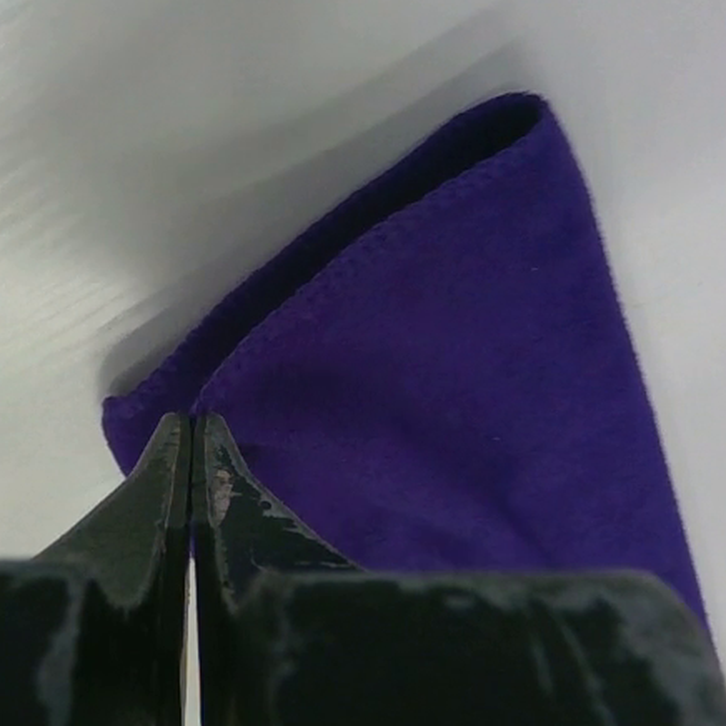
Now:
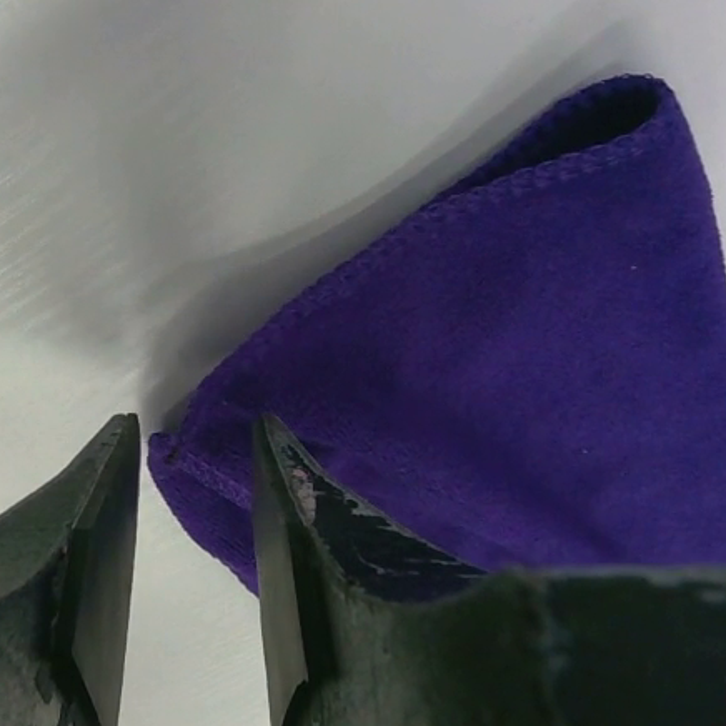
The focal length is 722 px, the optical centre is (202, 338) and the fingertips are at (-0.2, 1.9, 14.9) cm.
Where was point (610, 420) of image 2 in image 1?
[518, 410]
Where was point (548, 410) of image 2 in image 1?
[463, 399]
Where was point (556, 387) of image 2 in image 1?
[469, 377]
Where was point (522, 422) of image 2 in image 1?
[439, 409]
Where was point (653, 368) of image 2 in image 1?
[555, 362]
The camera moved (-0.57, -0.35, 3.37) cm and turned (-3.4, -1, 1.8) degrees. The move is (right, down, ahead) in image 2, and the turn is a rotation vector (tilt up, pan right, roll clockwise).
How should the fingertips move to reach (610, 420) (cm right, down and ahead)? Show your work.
In image 1: (518, 410)
Lens distortion: small
Without the rotation = (518, 410) rotated by (3.4, 1, -1.8) degrees = (533, 357)
Parallax in x = 533 − 610 = -77 px
Pixels from centre = 533 − 202 = 331 px
Depth = (focal length × move right − pixels from centre × move ahead) ÷ parallax = (722 × (-0.57) − 331 × 3.37) ÷ (-77) = (-411.54 − 1115.47) ÷ (-77) = -1527.01 ÷ (-77) = 19.8 cm
Right of the camera = (x − centre x) × depth ÷ focal length = (610 − 202) × 19.8 ÷ 722 = 11.2 cm
Down from the camera = (y − centre y) × depth ÷ focal length = (420 − 338) × 19.8 ÷ 722 = 2.2 cm
From the fingertips = (right, down, depth) − fingertips = (11.2, 2.2, 19.8) − (-0.2, 1.9, 14.9) = (11.4, 0.3, 4.9) cm
Between the fingers? no
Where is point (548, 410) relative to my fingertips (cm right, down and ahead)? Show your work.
In image 1: (463, 399)
Lens distortion: small
Without the rotation = (463, 399) rotated by (3.4, 1, -1.8) degrees = (478, 348)
Parallax in x = 478 − 548 = -70 px
Pixels from centre = 478 − 202 = 276 px
Depth = (focal length × move right − pixels from centre × move ahead) ÷ parallax = (722 × (-0.57) − 276 × 3.37) ÷ (-70) = (-411.54 − 930.12) ÷ (-70) = -1341.66 ÷ (-70) = 19.2 cm
Right of the camera = (x − centre x) × depth ÷ focal length = (548 − 202) × 19.2 ÷ 722 = 9.2 cm
Down from the camera = (y − centre y) × depth ÷ focal length = (410 − 338) × 19.2 ÷ 722 = 1.9 cm
From the fingertips = (right, down, depth) − fingertips = (9.2, 1.9, 19.2) − (-0.2, 1.9, 14.9) = (9.4, 0.0, 4.3) cm
Between the fingers? no
